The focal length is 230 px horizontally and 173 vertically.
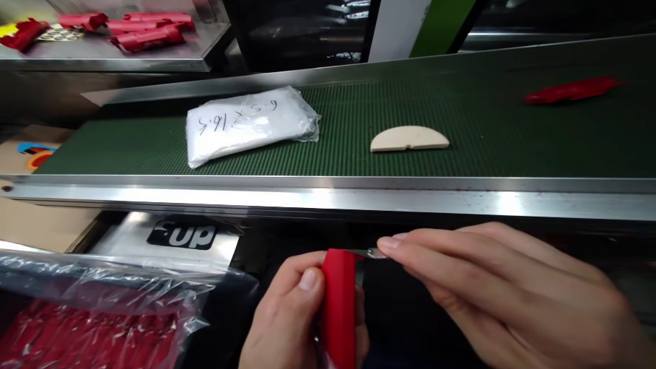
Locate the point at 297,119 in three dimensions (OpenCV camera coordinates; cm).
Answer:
(-5.0, -14.4, 37.4)

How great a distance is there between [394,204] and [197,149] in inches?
12.84

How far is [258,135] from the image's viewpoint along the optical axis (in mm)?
361

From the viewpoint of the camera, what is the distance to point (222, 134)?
0.367 m

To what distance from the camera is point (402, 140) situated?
330 mm

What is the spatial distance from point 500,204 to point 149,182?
0.464m

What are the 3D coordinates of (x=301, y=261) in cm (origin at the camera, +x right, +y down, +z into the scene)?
(-1.9, 7.0, 15.8)

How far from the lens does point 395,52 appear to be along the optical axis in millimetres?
455

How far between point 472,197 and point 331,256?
0.217 meters

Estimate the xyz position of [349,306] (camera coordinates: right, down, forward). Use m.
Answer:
(0.012, 0.093, 0.135)

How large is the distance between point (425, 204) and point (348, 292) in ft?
0.605

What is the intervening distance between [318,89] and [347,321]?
0.471m

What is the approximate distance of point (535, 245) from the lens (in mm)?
137

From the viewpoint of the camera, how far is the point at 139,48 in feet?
1.066

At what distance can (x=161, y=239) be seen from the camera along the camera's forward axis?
21.20 inches

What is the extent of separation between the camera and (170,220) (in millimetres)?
569

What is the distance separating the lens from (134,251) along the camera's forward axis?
1.714 ft
